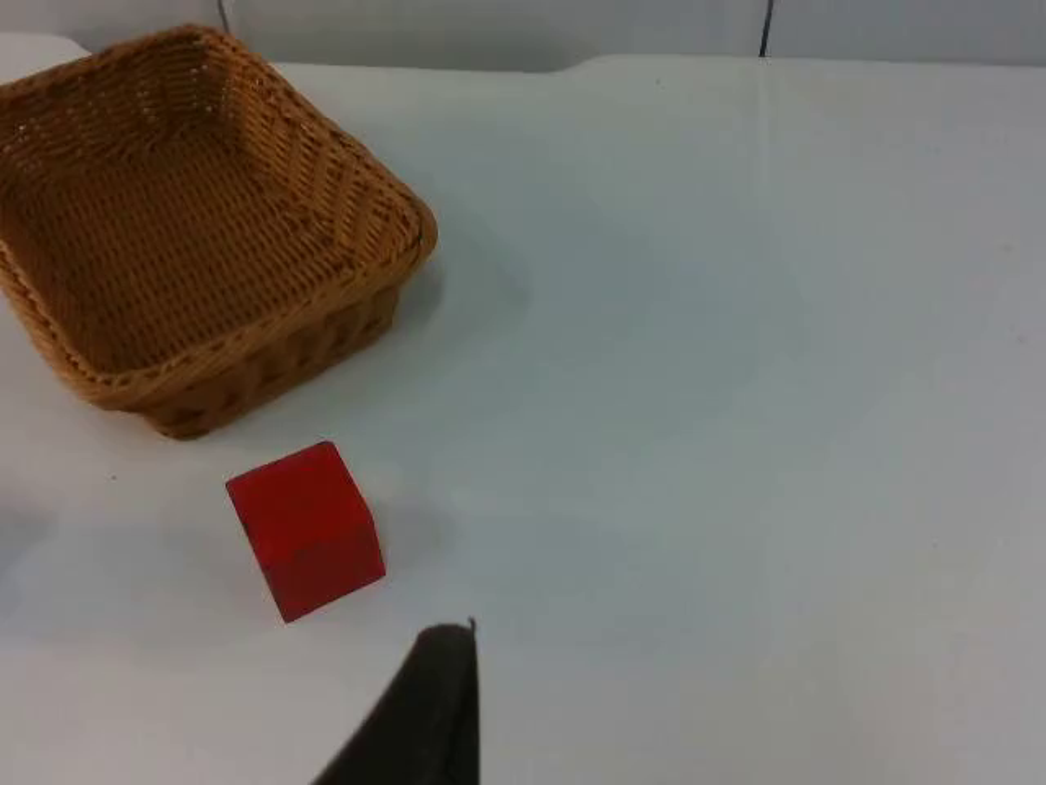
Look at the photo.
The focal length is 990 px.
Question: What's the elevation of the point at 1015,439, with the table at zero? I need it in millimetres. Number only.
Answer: 0

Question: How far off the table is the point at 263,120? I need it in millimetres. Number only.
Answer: 43

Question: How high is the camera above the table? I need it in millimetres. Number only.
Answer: 387

